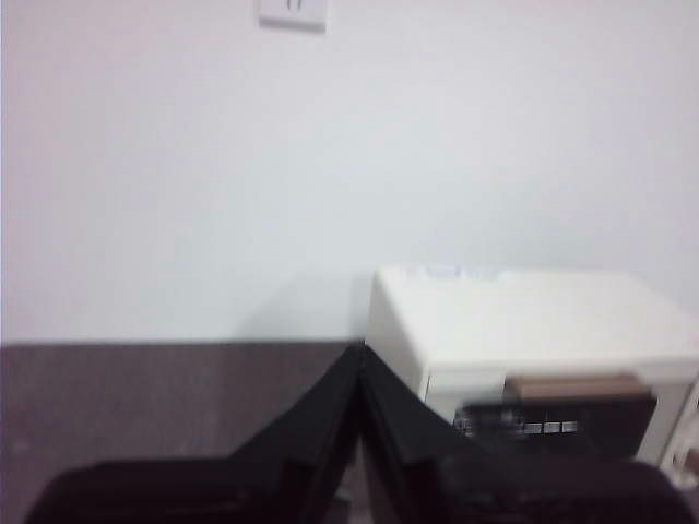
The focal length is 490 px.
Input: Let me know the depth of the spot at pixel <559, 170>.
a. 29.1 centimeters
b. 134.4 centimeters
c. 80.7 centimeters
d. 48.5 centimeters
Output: c
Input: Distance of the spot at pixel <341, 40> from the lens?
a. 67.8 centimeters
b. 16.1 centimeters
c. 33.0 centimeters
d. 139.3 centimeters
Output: a
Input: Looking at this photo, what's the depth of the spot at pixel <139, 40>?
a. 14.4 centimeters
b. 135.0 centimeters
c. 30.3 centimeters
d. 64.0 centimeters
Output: d
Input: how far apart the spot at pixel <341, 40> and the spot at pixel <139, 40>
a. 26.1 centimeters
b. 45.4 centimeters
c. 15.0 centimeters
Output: a
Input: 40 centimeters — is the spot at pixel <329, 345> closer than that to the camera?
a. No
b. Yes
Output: a
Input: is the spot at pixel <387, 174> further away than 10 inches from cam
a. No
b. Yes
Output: b
